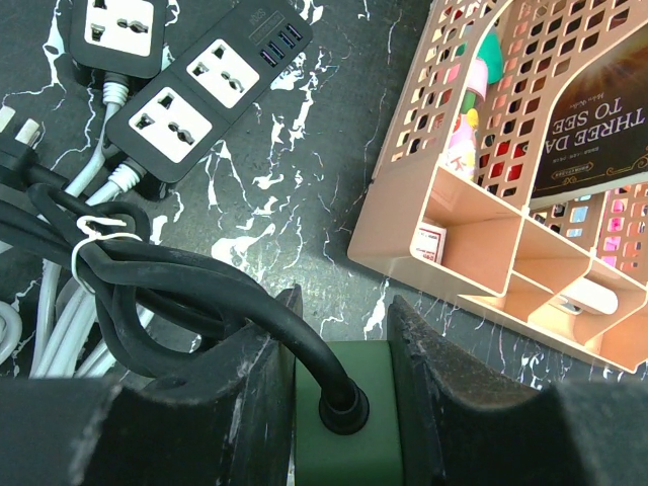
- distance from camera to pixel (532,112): 34cm
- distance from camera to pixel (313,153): 34cm
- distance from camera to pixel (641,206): 39cm
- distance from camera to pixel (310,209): 34cm
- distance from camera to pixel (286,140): 33cm
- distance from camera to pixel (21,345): 26cm
